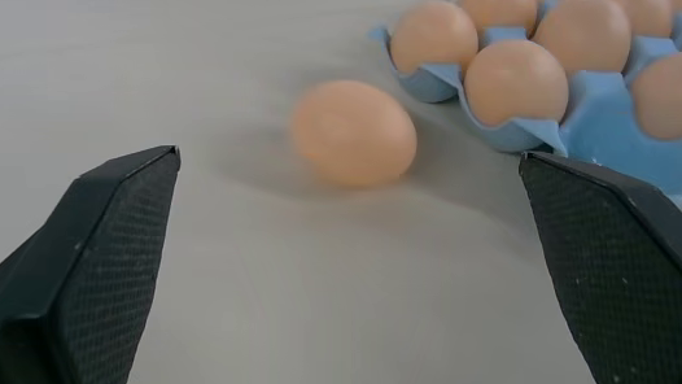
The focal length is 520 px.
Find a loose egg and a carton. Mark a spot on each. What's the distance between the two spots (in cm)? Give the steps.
Loose egg: pixel (353, 130), depth ≈ 17.8 cm
Carton: pixel (610, 117), depth ≈ 19.1 cm
Difference in the image plane ≈ 9.7 cm
Depth difference = 19.1 - 17.8 = 1.3 cm
Straight-line distance = √(difference in the image plane² + depth difference²) = √(9.7² + 1.3²) = 9.8 cm
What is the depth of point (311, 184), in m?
0.196
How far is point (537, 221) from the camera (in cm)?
9.8
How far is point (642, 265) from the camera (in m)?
0.066
